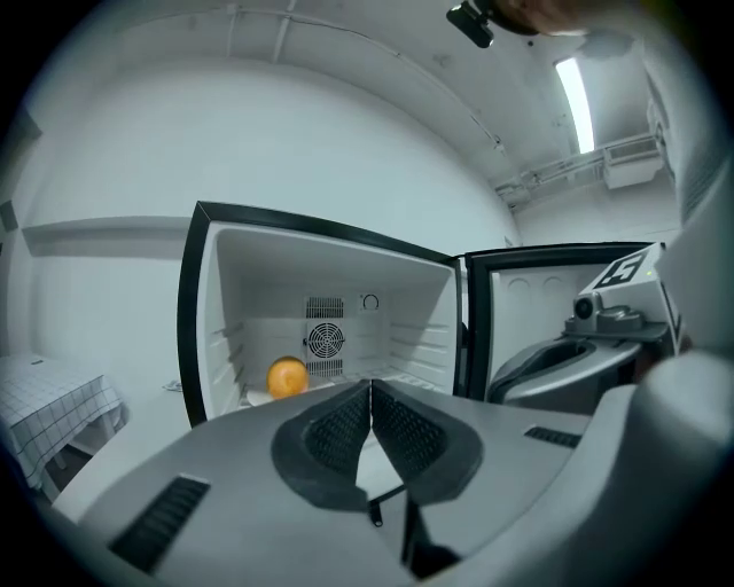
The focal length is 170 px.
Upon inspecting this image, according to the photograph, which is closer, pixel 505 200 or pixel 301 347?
pixel 301 347

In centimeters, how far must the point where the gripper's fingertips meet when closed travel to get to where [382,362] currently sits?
37.1

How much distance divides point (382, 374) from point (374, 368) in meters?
0.044

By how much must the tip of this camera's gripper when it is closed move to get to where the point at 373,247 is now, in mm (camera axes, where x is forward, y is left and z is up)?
(112, 2, 116)

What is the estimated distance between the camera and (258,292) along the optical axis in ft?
1.072

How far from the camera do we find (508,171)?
5.683 feet

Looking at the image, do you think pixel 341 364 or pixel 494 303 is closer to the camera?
pixel 494 303

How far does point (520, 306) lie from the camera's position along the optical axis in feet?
0.764

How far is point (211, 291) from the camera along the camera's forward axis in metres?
0.138

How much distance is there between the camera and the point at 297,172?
0.783 metres

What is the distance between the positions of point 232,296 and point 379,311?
0.344 metres

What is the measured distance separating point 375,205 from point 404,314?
837 mm

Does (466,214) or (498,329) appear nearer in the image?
(498,329)

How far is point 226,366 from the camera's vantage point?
0.178 m

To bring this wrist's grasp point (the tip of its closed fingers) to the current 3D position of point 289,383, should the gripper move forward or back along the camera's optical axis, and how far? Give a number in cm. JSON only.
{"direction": "forward", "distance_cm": 11.1}

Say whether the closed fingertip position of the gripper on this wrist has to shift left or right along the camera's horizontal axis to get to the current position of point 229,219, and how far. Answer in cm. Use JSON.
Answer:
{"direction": "left", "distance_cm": 14.9}

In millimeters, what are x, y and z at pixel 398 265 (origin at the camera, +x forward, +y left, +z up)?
(278, -48, 48)

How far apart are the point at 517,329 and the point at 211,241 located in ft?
1.402

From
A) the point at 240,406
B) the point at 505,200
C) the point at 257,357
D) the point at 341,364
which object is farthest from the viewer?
the point at 505,200

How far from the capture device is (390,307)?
0.465 metres

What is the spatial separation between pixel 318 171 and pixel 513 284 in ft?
3.447

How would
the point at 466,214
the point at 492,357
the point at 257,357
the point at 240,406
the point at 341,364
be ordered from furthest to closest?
1. the point at 466,214
2. the point at 341,364
3. the point at 257,357
4. the point at 492,357
5. the point at 240,406

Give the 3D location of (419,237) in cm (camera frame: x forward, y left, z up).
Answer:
(115.0, -35.1, 39.9)

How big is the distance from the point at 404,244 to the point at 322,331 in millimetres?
259

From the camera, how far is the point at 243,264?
0.686ft

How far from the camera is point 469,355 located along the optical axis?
0.271 m

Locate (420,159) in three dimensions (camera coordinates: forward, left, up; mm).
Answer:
(1264, -453, 1193)
